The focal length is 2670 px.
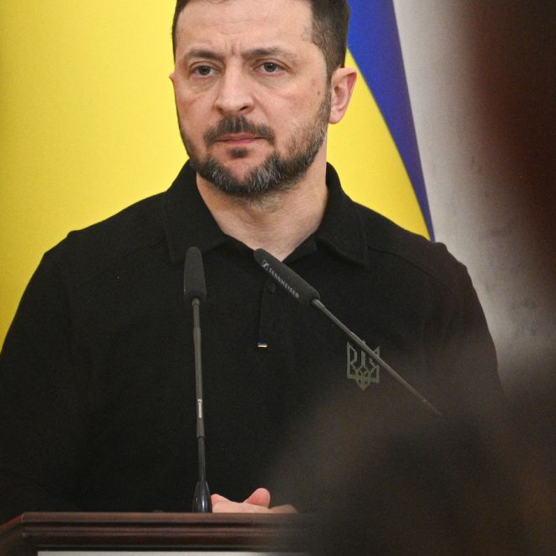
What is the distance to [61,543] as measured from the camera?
3.17 m

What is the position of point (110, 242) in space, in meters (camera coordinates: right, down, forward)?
(-0.34, -0.07, 5.39)

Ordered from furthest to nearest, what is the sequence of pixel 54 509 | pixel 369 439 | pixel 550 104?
1. pixel 550 104
2. pixel 54 509
3. pixel 369 439

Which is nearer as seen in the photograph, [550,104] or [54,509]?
[54,509]

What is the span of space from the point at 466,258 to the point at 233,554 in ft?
7.91

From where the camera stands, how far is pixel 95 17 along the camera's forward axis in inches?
213

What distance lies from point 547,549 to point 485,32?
14.8 ft

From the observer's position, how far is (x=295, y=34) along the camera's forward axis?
17.6ft

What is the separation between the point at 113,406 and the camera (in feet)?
16.7

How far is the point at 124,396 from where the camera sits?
201 inches

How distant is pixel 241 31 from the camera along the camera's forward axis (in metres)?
5.31

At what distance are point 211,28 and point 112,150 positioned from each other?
316mm

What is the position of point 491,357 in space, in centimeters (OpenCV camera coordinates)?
(42, 16, 524)

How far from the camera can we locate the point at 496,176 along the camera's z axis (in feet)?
18.3

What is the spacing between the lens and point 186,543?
3173 millimetres

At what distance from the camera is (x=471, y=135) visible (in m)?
5.57

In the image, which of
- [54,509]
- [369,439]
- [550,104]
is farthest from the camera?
[550,104]

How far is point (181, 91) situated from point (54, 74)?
257 millimetres

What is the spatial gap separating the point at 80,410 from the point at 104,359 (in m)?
0.14

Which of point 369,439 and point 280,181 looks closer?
point 369,439

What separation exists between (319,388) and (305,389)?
31 millimetres

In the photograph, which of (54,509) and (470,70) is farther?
(470,70)

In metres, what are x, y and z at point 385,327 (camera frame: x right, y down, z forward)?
(0.21, 0.10, 5.22)
